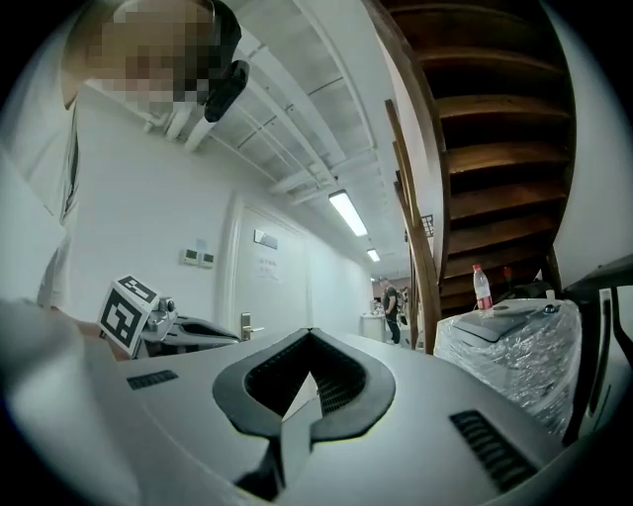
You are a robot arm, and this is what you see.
**Question:** From the camera's point of view, how much farther is point x=314, y=279 than point x=293, y=124 in meters? Digits only.
**Answer:** 1.14

**Question:** what is distance between point x=314, y=279 and point x=225, y=237
In meters, please. Digits only.
**Answer:** 1.22

**Question:** What's the distance to point x=383, y=175 from the camera position in meters? Digits only.
**Answer:** 1.36

**Question:** how far apart point x=334, y=210 and point x=307, y=319
In meters, please. Digits only.
**Answer:** 1.63

**Question:** For the log: distance between point x=292, y=297 and point x=383, y=175 in meters? Digits only.
**Answer:** 1.58

**Question:** please estimate depth for point x=307, y=319
In meters, please. Digits only.
**Answer:** 1.61

**Question:** Work out how much farther point x=334, y=210 lies from the camera than point x=225, y=237 does. In meters, please. Digits only.
**Answer:** 1.29

